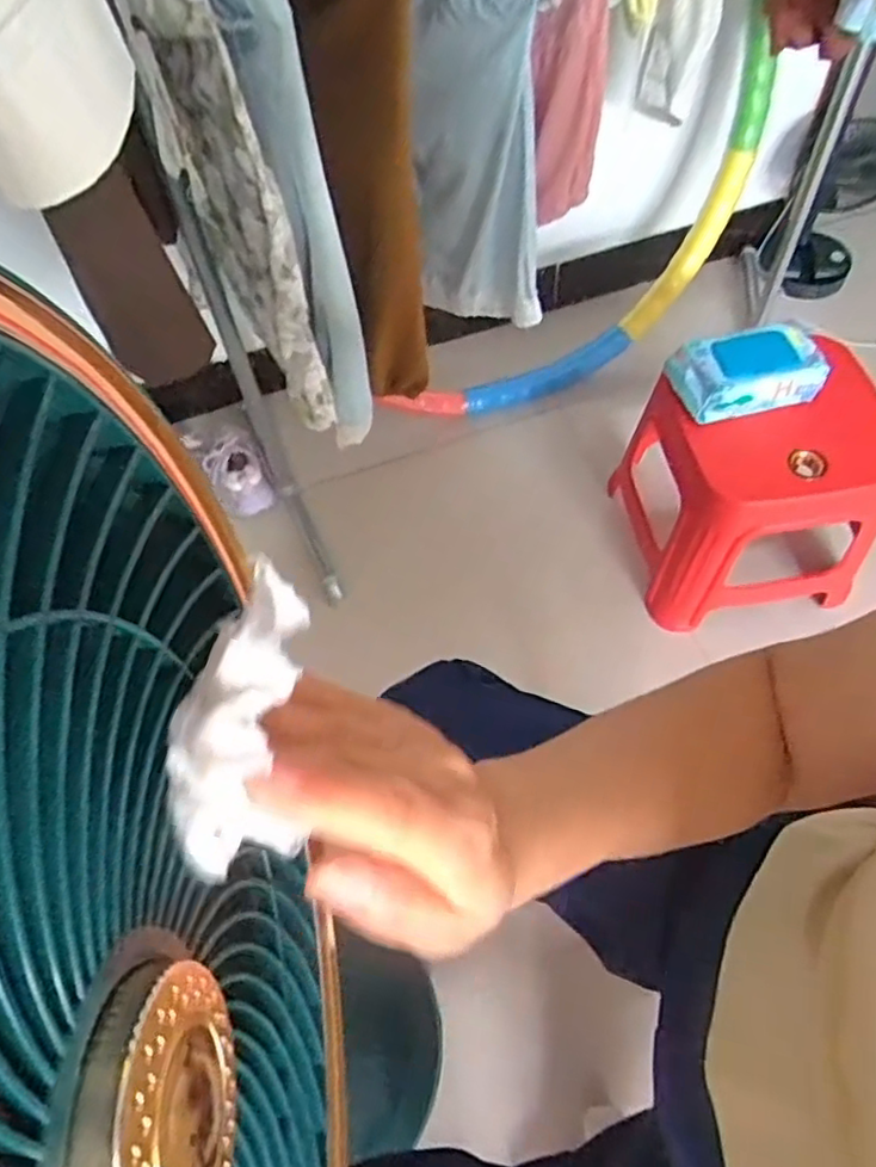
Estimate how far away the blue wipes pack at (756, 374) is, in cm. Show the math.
Edges: (672, 390), (826, 358)
Real size ≈ 19.6 cm
Size in the image = √((826 − 672)² + (390 − 358)²) = 157 px
Focal length ≈ 750 px
Distance from the camera = focal length × real size ÷ size in the image = 750 × 19.6 ÷ 157 = 93.6 cm
